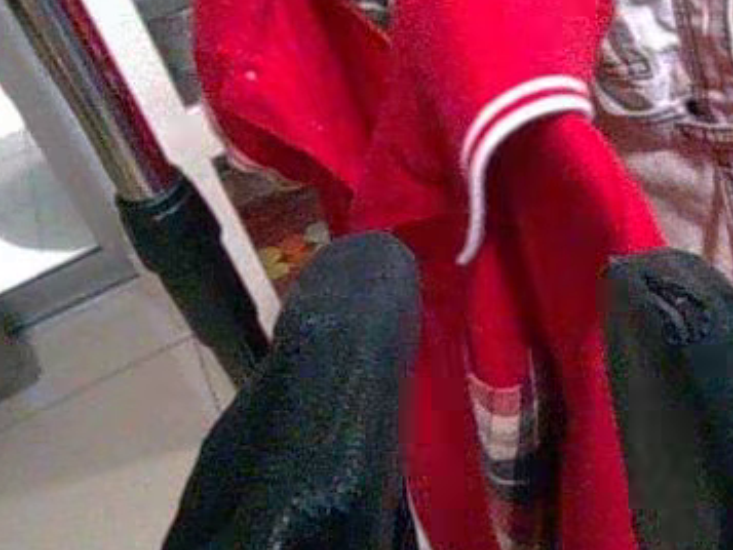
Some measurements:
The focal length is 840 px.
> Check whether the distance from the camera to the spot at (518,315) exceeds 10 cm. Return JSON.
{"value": true}
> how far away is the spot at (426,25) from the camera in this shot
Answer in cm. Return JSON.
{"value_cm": 20.4}
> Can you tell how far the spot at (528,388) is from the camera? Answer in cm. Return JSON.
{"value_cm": 21.0}
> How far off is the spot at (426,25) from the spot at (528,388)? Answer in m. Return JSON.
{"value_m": 0.094}
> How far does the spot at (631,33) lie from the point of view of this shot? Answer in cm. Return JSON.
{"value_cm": 32.8}
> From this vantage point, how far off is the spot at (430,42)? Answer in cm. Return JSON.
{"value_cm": 20.1}
